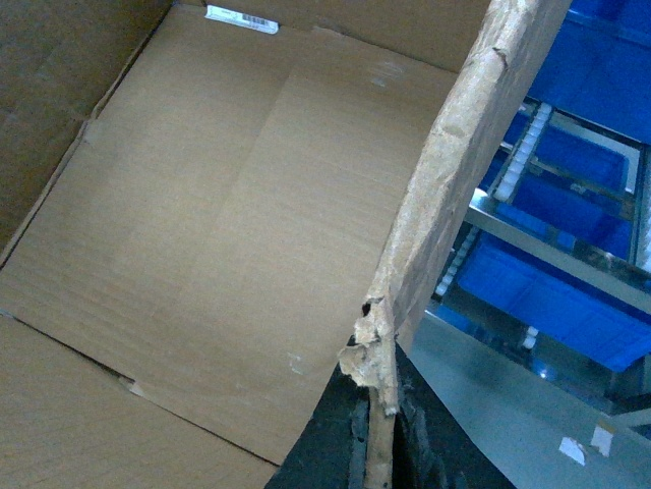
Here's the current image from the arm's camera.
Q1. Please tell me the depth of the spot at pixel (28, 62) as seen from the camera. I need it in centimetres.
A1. 27 cm

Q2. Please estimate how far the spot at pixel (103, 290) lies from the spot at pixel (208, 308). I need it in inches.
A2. 3 in

